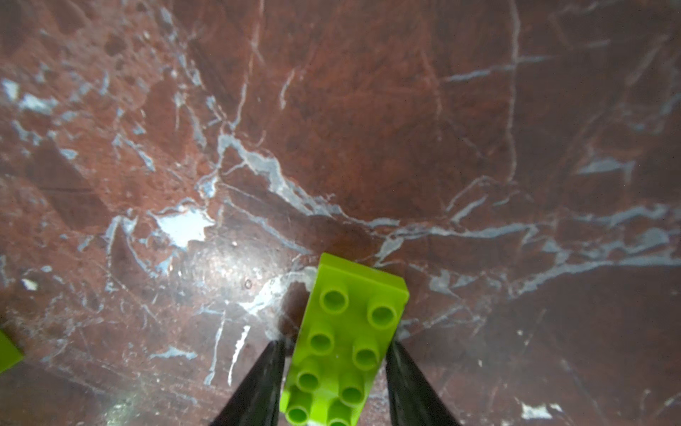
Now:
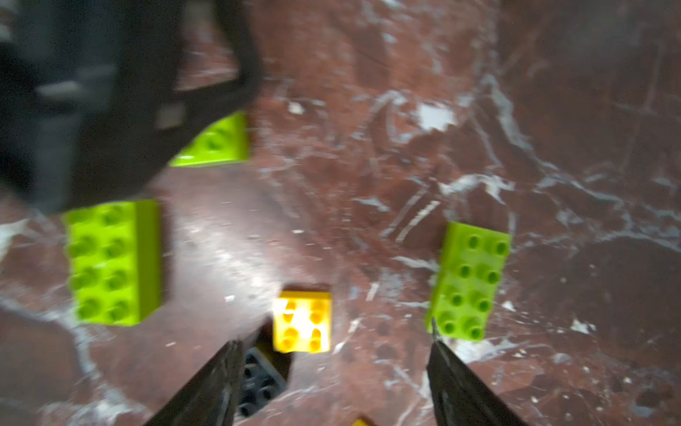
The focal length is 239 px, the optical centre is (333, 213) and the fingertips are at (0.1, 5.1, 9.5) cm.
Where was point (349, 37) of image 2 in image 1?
[25, 177]
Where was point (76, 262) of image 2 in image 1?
out of view
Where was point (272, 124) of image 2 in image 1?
[18, 311]
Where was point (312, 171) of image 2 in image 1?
[90, 343]
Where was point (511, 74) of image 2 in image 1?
[252, 117]
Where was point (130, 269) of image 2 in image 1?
out of view
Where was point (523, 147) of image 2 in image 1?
[327, 214]
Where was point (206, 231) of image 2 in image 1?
out of view
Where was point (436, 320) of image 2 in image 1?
out of view
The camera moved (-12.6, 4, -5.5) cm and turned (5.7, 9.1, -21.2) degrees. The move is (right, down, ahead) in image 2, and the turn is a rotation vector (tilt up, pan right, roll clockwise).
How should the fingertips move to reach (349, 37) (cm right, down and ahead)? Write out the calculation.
Same point in image 1: (25, 177)
Lens distortion: small
Without the rotation = (25, 177) rotated by (-5.7, -9.1, 21.2) degrees = (-45, 55)
Shift in x = -45 − 349 = -394 px
Pixels from centre = -45 − 333 = -378 px
Depth = (focal length × move right − pixels from centre × move ahead) / shift = (239 × (-12.6) − (-378) × (-5.5)) / (-394) = (-3011.4 − 2079) / (-394) = -5090.4 / (-394) = 12.9 cm
Right of the camera ≈ 0.9 cm
Down from the camera ≈ -8.8 cm
From the fingertips = (right, down, depth) − fingertips = (0.9, -8.8, 12.9) − (0.1, 5.1, 9.5) = (0.8, -13.9, 3.4) cm
Would closing now pinch that exact spot? no
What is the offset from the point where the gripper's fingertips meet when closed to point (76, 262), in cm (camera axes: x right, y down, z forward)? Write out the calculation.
Same point in image 1: out of view, so can't triangulate
Depth ≈ 12.6 cm
Right of the camera ≈ -13.6 cm
Down from the camera ≈ 2.4 cm
From the fingertips = (right, down, depth) − fingertips = (-13.6, 2.4, 12.6) − (0.1, 5.1, 9.5) = (-13.7, -2.7, 3.1) cm
Would closing now pinch that exact spot? no
